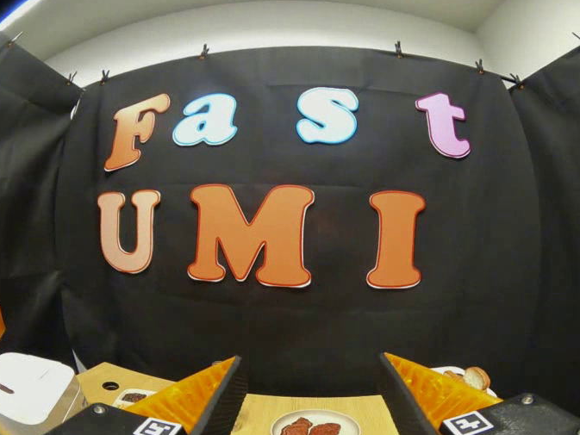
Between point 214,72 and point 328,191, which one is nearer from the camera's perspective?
point 328,191

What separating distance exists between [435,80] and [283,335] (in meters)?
1.094

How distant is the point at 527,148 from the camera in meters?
0.707

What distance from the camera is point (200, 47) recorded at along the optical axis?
3.003ft

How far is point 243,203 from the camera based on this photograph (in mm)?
785

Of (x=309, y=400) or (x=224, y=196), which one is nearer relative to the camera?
(x=309, y=400)

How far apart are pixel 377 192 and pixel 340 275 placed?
0.919 feet

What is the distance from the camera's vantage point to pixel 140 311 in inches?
30.60

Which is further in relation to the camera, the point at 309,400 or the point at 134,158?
the point at 134,158

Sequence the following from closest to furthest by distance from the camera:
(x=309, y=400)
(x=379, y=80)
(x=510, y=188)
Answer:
(x=309, y=400) → (x=510, y=188) → (x=379, y=80)

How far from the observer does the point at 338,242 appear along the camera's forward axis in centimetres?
73.7

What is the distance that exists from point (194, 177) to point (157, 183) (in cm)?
13.8

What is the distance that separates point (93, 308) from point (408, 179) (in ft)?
3.847

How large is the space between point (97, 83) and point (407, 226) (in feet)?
4.540

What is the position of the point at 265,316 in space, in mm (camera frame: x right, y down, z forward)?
(-73, 312, 729)

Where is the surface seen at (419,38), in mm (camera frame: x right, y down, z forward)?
(561, -945, 908)

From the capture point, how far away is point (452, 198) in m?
0.719

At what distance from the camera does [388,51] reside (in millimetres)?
828

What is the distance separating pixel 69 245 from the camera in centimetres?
76.5

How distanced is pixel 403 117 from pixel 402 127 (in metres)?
0.043

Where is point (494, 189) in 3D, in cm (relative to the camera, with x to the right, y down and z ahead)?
(64.3, -11.3, 70.5)

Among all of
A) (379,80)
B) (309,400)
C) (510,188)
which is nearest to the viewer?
(309,400)

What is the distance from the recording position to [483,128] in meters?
0.744
